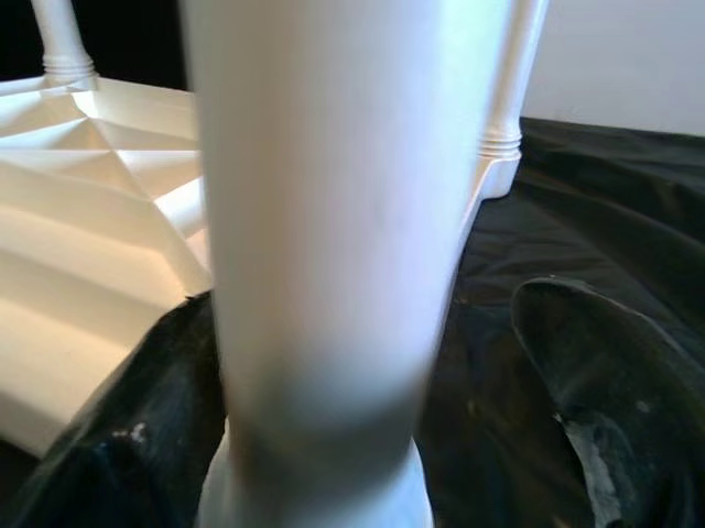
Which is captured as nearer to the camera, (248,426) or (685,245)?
(248,426)

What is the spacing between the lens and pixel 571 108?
1.818ft

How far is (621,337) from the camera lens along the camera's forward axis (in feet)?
0.227

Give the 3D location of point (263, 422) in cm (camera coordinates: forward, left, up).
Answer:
(6.6, 1.3, -2.5)

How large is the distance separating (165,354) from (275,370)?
0.058 feet

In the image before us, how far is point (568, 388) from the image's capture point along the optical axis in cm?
7.9

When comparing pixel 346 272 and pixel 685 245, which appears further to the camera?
pixel 685 245

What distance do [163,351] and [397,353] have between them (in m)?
0.035

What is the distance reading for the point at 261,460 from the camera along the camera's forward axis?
70mm

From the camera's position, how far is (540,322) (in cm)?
9.0

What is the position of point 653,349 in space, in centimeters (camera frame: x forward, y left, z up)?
(6.5, -4.4, -1.4)

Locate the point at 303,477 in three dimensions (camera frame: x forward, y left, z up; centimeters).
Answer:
(6.7, 0.8, -3.4)

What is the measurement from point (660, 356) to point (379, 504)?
0.051m

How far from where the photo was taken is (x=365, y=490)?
73 mm

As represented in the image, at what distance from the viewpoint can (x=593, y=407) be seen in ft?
0.237

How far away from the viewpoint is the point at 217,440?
0.069m

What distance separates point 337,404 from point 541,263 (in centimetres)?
27.3

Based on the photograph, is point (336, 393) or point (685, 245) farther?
point (685, 245)

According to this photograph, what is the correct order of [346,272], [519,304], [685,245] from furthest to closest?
[685,245] → [519,304] → [346,272]

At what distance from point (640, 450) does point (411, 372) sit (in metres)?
0.034

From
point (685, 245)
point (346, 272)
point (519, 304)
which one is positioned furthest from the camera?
point (685, 245)

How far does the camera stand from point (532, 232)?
1.134 feet

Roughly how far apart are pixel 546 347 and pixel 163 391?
70 millimetres
